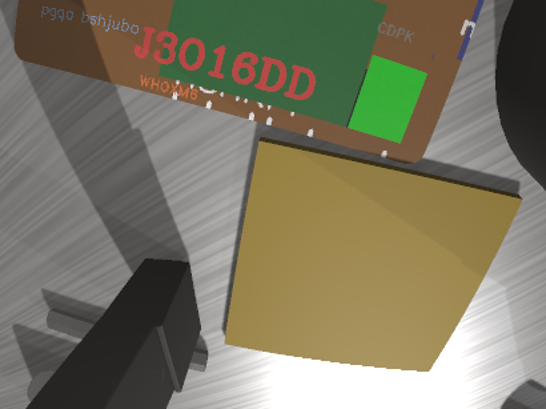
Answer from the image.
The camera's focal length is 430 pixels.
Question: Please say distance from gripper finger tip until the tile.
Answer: 0.016 m, roughly.

